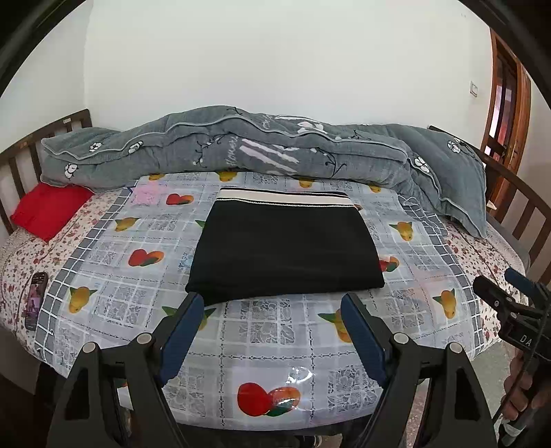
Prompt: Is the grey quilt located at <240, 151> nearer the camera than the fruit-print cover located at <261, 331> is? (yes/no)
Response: No.

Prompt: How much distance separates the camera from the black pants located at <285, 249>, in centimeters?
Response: About 36.5 cm.

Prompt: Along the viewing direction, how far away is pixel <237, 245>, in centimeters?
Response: It's about 37.4 cm away.

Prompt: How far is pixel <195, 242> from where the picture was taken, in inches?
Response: Close to 16.3 in.

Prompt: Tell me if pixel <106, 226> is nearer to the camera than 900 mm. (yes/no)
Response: Yes.

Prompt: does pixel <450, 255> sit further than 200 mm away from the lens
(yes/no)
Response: Yes.

